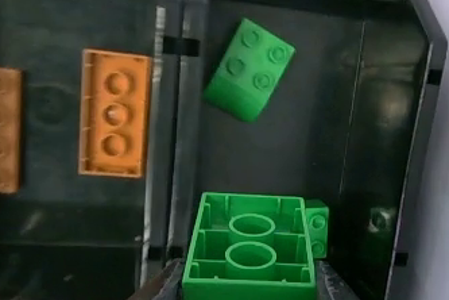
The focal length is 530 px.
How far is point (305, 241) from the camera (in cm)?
13.9
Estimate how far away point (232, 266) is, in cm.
13.0
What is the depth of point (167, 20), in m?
0.210
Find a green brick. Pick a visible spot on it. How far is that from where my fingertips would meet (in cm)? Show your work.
Where the fingertips would meet: at (249, 271), depth ≈ 14.9 cm
Green brick: at (255, 60), depth ≈ 28.1 cm
Ahead = object depth - fingertip depth = 28.1 - 14.9 = 13.2 cm
Right of the fingertips ≈ -0.1 cm
Down from the fingertips ≈ -9.5 cm
Total distance = sqrt(ahead^2 + right^2 + down^2) = sqrt(13.2^2 + (-0.1)^2 + (-9.5)^2) = 16.3 cm
